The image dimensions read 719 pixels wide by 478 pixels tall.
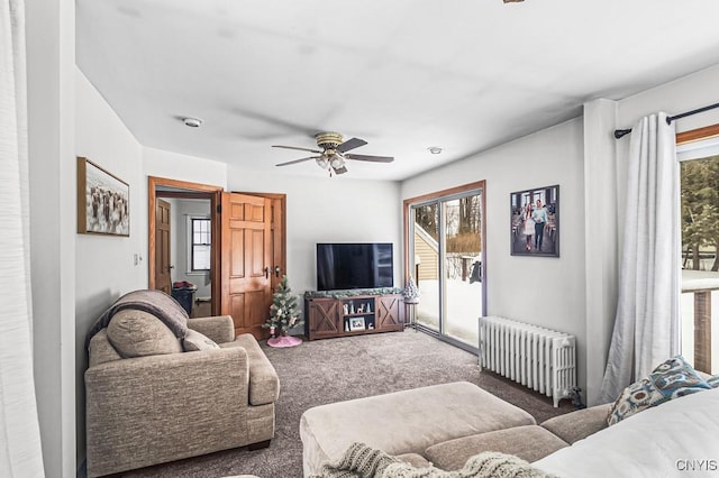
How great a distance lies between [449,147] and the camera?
4.06 meters

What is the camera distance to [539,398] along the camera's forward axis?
10.4 feet

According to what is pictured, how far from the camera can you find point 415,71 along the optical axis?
2.27 m

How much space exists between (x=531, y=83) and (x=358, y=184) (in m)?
3.72

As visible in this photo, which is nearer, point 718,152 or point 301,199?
point 718,152

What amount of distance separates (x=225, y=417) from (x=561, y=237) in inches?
122

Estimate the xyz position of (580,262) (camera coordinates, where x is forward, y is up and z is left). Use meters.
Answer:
(3.08, -0.20, -1.91)

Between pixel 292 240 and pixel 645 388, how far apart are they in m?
4.71

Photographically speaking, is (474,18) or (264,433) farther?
(264,433)

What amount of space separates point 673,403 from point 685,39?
77.8 inches

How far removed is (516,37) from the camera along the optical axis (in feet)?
6.15

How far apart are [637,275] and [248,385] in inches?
110

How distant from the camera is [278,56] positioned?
2070 mm

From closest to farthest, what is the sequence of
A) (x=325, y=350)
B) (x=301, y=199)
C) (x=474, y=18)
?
(x=474, y=18)
(x=325, y=350)
(x=301, y=199)

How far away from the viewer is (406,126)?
3.33 meters

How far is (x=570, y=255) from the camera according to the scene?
3.18 meters

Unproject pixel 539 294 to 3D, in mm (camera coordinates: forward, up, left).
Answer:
(3498, -545, -1769)

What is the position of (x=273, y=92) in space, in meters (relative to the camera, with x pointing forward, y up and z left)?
(2.55, 1.05, 0.62)

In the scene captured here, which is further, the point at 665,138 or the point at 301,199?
the point at 301,199

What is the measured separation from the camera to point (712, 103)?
2.21 m

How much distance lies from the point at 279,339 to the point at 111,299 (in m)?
2.47

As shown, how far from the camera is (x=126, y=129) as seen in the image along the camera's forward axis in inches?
129

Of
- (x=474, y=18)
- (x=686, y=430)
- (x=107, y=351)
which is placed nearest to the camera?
(x=686, y=430)
